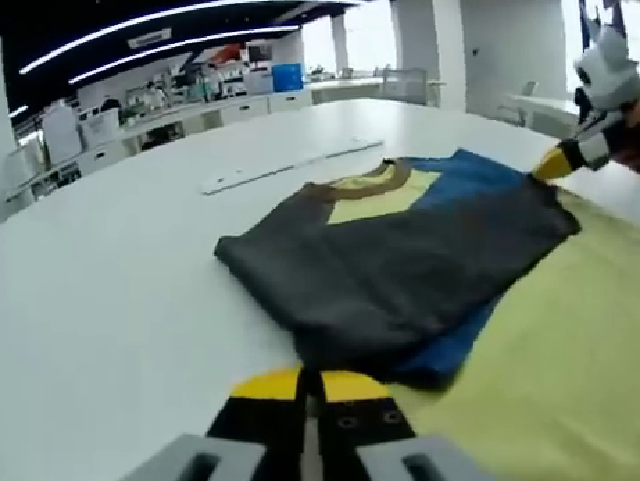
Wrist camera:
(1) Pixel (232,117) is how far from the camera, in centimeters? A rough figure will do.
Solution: 208 cm
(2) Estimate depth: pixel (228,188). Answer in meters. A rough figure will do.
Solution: 0.36 m
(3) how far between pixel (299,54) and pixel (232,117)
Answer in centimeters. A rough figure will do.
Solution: 534 cm
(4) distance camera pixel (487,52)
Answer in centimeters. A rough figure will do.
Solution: 368 cm
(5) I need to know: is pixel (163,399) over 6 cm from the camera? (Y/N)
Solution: Y
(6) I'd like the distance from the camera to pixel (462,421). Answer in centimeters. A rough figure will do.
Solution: 10 cm
